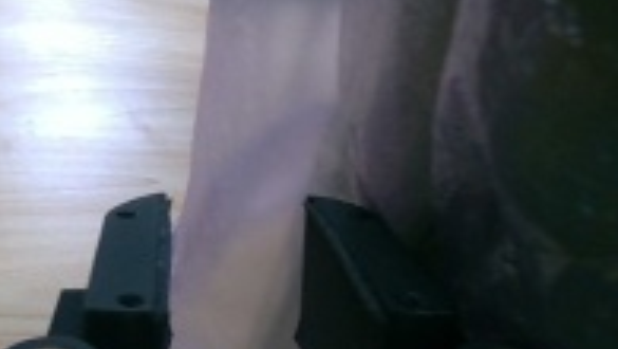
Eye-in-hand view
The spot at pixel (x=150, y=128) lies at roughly thirty-two centimetres from the camera.
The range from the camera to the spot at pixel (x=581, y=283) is eight centimetres.
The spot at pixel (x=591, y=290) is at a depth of eight centimetres.
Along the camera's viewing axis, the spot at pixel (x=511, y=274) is eight centimetres out.
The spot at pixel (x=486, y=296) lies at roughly nine centimetres from the camera.
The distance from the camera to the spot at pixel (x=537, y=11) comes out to seven centimetres.
